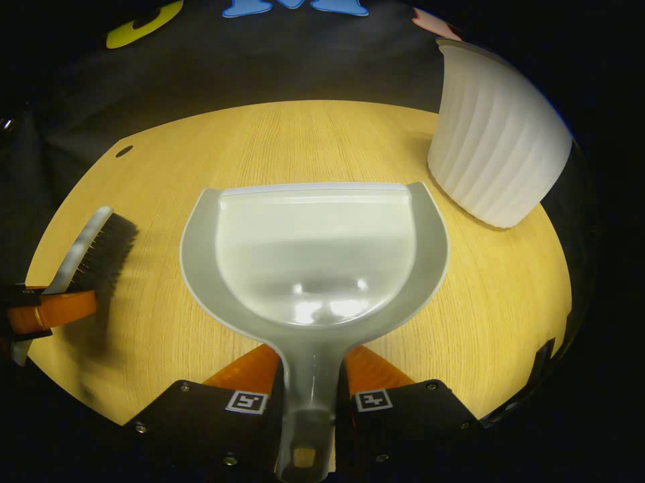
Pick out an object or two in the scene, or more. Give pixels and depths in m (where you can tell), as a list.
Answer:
- ribbed white garbage bin [494, 134]
- wooden desktop [168, 201]: 0.217 m
- dustpan [316, 254]: 0.161 m

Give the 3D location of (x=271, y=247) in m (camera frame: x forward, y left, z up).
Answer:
(0.162, 0.037, -0.005)

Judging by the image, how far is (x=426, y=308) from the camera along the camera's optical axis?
0.524 feet

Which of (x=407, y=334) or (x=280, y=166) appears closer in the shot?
(x=407, y=334)

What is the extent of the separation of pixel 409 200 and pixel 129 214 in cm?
32.8

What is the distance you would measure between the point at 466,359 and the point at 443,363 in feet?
0.087

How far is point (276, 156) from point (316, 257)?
0.176m

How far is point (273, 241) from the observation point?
6.46 inches

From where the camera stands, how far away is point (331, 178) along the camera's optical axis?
237mm

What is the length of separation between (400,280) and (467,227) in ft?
0.422

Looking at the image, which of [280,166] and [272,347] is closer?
[272,347]

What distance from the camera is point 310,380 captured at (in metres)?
0.089

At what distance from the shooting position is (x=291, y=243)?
164mm

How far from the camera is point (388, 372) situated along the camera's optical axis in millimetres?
83

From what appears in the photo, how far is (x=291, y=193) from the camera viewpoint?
174 millimetres

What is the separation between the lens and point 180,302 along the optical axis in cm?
15.4

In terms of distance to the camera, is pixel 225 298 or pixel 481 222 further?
pixel 481 222

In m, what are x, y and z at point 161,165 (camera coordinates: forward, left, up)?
(0.261, 0.248, 0.146)
